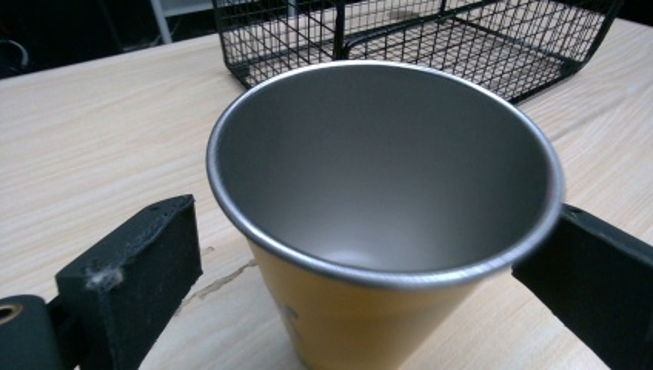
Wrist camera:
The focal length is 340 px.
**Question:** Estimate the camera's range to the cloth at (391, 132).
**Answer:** No cloth in view, so I can't say.

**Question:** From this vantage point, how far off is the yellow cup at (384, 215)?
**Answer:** Roughly 0.145 m from the viewpoint.

